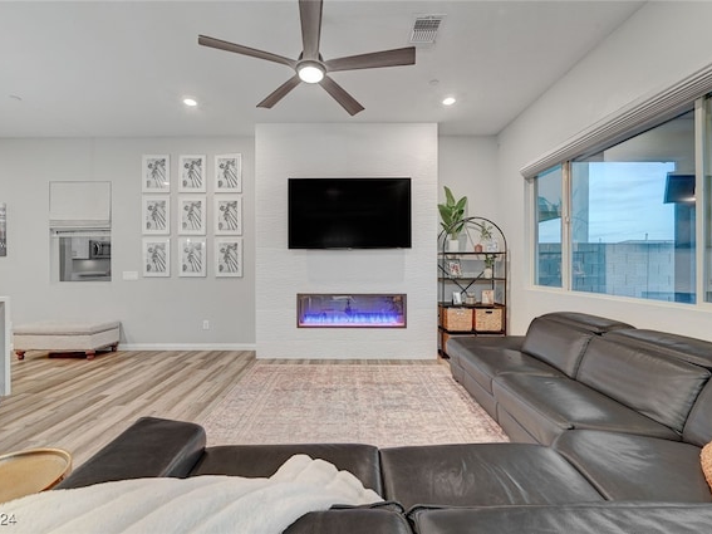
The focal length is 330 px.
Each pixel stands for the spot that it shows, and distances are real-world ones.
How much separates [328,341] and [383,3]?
3.45m

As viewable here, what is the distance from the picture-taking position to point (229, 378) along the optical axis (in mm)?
3482

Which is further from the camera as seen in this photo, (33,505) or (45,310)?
(45,310)

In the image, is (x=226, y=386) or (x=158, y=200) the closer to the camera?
(x=226, y=386)

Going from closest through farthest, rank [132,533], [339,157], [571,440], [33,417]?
[132,533] → [571,440] → [33,417] → [339,157]

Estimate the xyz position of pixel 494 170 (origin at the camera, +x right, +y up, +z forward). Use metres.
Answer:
(1.98, 1.39, 4.82)

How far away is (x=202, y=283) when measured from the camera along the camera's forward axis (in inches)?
186

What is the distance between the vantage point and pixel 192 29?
254cm

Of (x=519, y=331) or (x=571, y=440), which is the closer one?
(x=571, y=440)

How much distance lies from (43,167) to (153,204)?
170 cm

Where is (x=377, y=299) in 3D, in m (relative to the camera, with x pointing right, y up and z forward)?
(0.28, -0.44, 4.46)

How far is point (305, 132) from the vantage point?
4.24 metres

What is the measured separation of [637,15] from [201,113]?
4.17m

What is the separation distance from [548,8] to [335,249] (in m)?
2.92

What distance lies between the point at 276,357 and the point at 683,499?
377 centimetres

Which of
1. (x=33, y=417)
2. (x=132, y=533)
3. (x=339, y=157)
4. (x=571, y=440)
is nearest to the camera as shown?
(x=132, y=533)

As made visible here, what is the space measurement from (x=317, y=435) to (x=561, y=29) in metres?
3.57

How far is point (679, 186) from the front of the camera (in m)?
2.29

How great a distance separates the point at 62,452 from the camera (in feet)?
4.20

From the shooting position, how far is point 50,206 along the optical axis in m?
4.66

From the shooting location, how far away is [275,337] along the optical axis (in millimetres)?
4232

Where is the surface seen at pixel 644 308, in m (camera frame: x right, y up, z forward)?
(2.07, -0.30, 2.44)

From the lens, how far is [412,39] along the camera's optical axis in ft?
8.78
